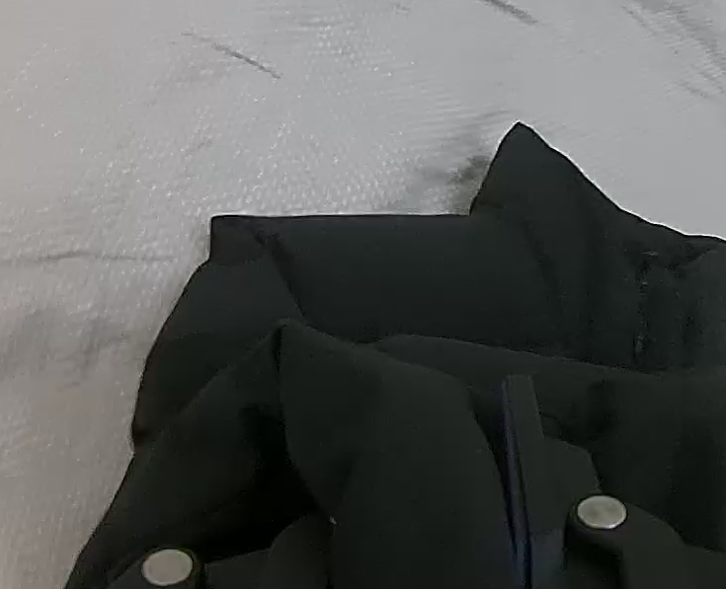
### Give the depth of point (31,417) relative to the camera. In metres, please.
0.22

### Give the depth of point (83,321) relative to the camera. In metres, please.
0.24

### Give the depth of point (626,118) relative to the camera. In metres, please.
0.45

